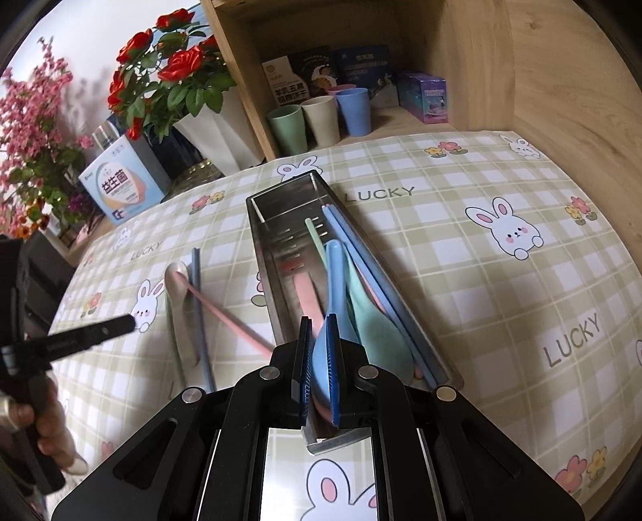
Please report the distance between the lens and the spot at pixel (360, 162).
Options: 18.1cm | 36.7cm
36.7cm
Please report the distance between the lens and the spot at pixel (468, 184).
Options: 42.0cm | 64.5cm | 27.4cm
27.4cm
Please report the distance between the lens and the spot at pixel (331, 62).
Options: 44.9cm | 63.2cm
44.9cm
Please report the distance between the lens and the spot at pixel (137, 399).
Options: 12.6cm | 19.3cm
19.3cm
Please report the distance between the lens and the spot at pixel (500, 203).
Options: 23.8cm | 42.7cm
23.8cm
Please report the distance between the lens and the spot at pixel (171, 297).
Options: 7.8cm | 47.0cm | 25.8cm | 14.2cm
25.8cm
